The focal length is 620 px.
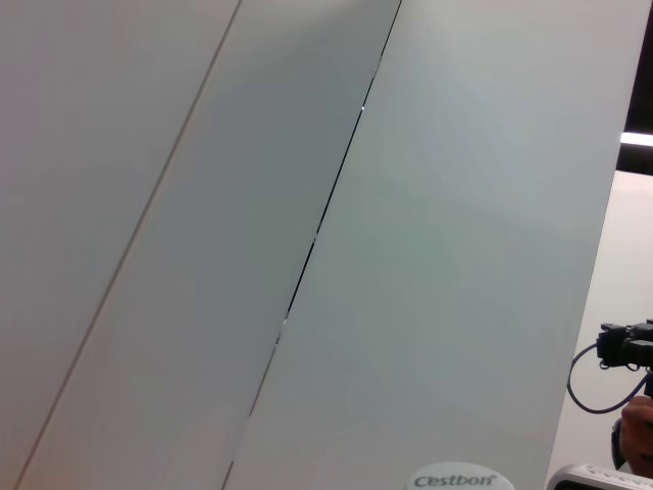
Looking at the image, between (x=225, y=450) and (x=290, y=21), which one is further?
(x=225, y=450)

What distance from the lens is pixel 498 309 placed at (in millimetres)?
876

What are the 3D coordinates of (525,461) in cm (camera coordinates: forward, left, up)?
(80.2, -26.3, -27.5)

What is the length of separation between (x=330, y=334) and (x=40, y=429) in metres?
0.47

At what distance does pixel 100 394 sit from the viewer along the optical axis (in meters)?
0.56

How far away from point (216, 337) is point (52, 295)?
27.8 cm

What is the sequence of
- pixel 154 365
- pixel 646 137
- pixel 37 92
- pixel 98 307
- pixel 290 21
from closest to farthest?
1. pixel 37 92
2. pixel 98 307
3. pixel 154 365
4. pixel 290 21
5. pixel 646 137

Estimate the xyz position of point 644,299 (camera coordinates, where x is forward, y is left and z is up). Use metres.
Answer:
(2.432, -1.257, -0.203)

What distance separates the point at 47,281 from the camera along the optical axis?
1.562 feet

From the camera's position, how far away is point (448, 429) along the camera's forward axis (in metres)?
0.83

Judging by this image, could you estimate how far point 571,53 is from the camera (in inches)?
38.76

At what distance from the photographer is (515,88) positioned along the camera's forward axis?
982 mm

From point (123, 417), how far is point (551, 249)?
616mm

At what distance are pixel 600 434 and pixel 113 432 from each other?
7.927ft

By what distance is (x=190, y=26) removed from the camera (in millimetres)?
565

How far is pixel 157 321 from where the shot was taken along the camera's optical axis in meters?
0.62

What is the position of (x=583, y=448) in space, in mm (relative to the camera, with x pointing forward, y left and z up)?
(2529, -1061, -812)

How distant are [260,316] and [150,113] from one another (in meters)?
0.37

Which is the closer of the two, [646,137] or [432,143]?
[432,143]

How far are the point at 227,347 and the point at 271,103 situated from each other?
0.991 feet

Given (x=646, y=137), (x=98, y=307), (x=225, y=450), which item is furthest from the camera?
(x=646, y=137)

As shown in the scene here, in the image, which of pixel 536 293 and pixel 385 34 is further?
pixel 385 34

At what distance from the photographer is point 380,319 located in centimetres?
90.1
